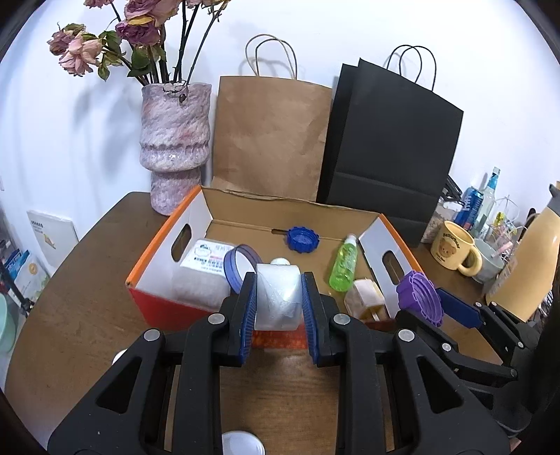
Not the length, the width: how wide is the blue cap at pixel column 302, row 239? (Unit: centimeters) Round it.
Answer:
About 5 centimeters
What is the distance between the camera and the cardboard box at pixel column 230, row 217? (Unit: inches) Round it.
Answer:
About 14 inches
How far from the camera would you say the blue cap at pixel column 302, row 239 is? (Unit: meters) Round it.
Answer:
About 0.34 meters
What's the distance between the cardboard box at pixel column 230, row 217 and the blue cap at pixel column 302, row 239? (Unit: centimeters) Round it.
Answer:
About 13 centimeters
